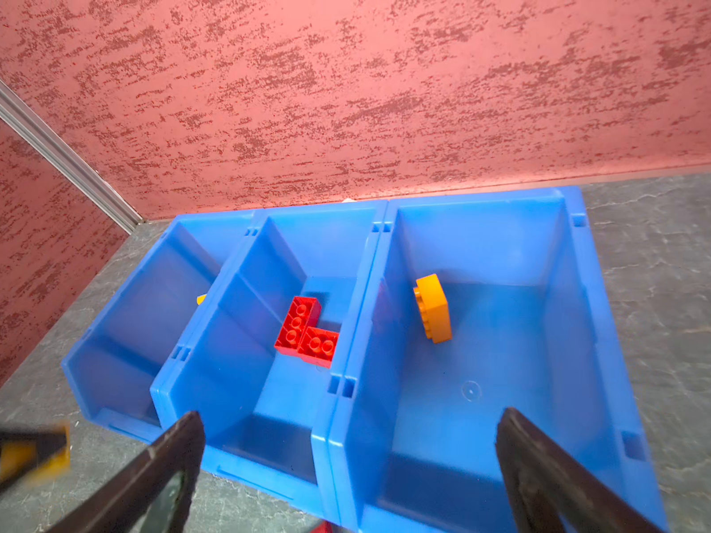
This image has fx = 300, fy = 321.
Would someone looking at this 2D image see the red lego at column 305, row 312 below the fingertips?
No.
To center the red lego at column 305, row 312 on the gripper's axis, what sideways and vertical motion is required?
Left 1.7in, down 4.8in.
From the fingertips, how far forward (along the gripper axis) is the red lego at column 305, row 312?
About 8.9in.
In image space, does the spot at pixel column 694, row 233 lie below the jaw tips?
No.
